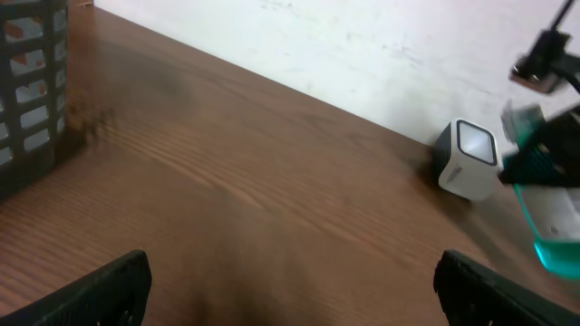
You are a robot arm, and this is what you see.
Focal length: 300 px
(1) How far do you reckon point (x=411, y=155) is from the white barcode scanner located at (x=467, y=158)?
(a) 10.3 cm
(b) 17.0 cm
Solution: a
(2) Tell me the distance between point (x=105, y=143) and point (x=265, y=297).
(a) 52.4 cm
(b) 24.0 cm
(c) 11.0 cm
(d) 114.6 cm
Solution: b
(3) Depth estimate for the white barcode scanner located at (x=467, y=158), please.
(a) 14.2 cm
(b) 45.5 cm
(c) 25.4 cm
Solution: b
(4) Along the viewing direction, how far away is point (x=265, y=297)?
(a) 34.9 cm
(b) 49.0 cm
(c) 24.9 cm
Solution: c
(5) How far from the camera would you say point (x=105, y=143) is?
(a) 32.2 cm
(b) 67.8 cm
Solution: a
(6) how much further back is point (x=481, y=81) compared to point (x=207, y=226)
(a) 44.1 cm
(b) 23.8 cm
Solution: b
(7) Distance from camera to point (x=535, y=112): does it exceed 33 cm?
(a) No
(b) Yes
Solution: a
